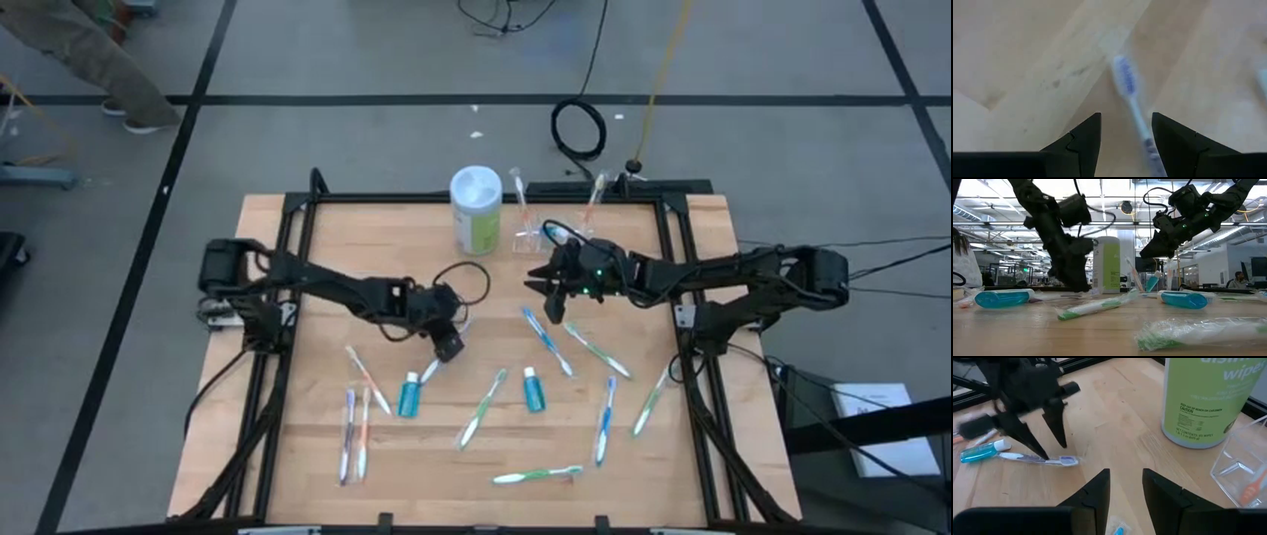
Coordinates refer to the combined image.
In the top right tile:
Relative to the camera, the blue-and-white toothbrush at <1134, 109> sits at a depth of 12.3 cm.
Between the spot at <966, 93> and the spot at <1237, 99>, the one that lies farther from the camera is the spot at <1237, 99>.
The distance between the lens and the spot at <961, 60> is 10.4 cm.
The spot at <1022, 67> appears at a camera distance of 11.1 cm.
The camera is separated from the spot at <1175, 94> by 13.3 cm.
